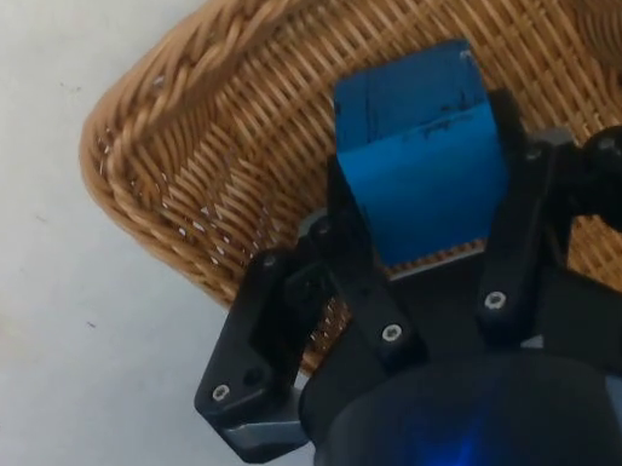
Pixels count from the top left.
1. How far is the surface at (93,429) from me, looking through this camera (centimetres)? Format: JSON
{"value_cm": 44.3}
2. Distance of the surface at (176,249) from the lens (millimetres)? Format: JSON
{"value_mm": 263}
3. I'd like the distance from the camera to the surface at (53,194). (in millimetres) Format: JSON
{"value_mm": 334}
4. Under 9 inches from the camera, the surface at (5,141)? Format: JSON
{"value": false}
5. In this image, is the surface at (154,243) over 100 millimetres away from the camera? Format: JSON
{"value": true}
